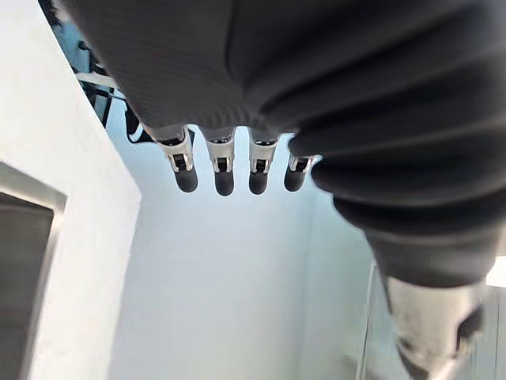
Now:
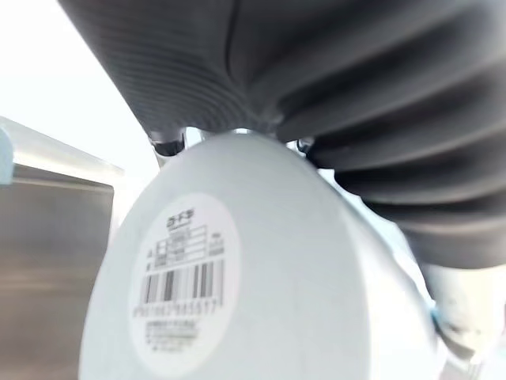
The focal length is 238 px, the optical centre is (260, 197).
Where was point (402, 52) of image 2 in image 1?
on the gripper
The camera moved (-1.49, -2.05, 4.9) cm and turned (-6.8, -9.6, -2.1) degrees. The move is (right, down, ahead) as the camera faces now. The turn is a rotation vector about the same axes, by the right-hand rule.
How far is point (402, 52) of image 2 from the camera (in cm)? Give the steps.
In image 1: it moves with the camera, so can't triangulate
Estimated depth ≈ 3.8 cm
